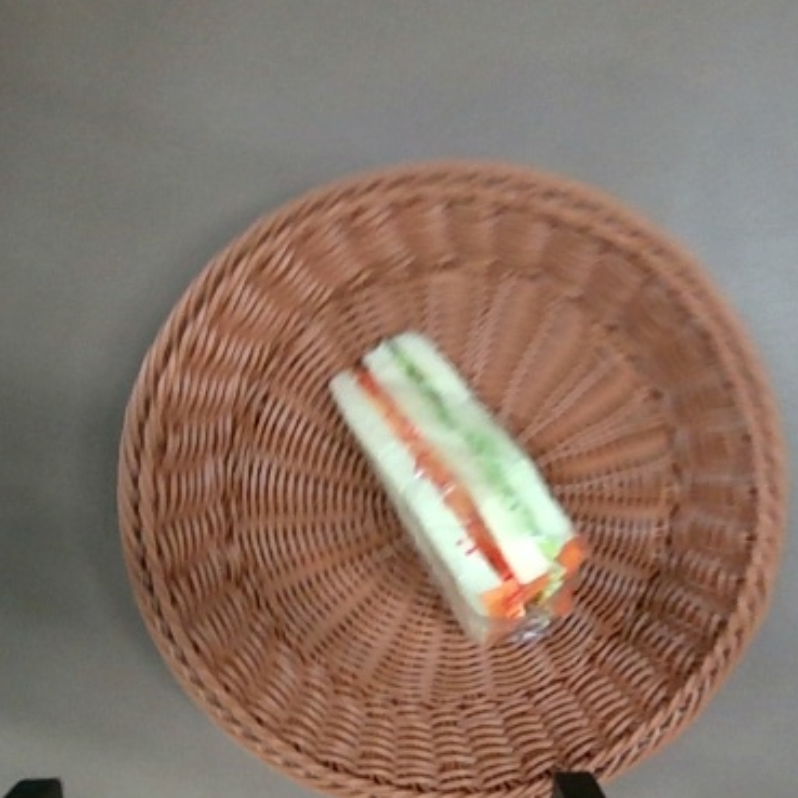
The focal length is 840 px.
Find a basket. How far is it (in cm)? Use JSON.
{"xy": [288, 600], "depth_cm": 42.3}
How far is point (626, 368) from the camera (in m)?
0.397
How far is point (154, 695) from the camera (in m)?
0.448
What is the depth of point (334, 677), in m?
0.431
